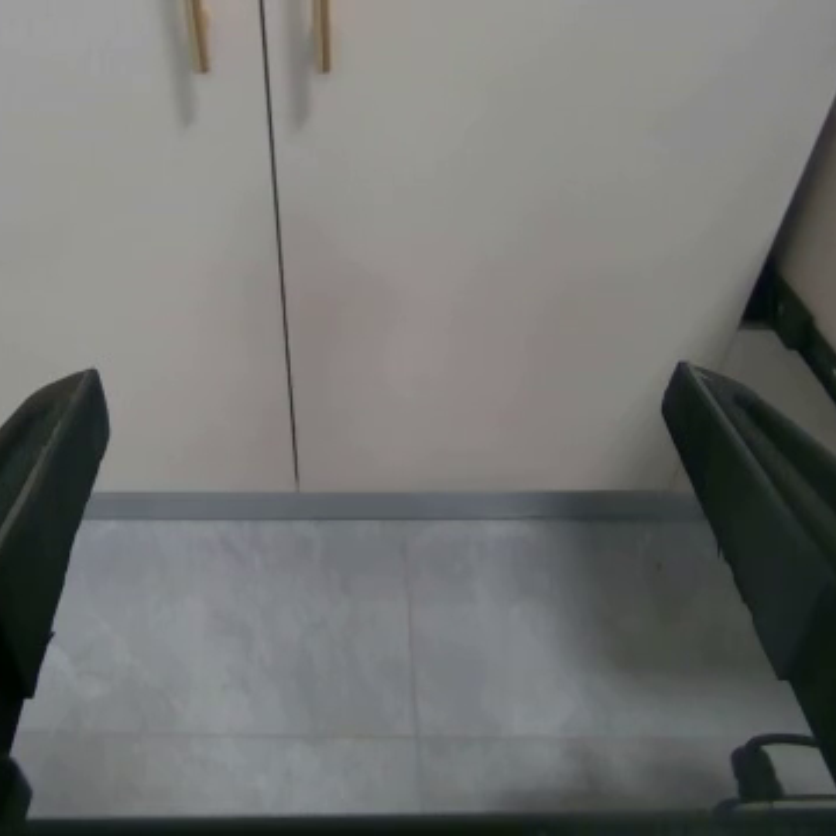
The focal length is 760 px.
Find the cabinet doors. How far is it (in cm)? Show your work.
Position in the image: (289, 233)
Opposite edges: (282, 244), (769, 244)
Apparent span = 769 - 282 = 487 px
Physical span: about 40.3 cm
Depth = focal length * physical span / apparent span = 760 * 40.3 / 487 = 62.9 cm
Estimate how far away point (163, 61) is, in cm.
51.7
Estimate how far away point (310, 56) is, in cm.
51.5
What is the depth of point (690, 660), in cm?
81.6
